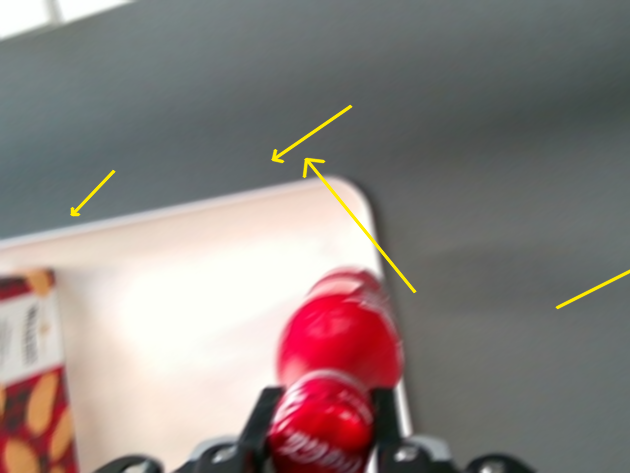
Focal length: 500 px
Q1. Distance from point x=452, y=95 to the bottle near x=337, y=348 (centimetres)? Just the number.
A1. 30.1

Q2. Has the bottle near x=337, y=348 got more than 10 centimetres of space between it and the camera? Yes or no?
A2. yes

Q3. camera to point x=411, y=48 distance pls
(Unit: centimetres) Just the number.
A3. 40.1

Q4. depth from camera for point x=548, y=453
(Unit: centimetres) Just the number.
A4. 39.7

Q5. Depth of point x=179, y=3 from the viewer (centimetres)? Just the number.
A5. 43.7

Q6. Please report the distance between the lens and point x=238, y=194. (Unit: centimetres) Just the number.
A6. 43.6

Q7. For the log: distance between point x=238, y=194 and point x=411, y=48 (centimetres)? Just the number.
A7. 19.0

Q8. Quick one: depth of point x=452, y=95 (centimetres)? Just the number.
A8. 39.6

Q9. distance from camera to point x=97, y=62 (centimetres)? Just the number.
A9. 45.5

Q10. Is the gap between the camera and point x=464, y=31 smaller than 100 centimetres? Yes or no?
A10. yes

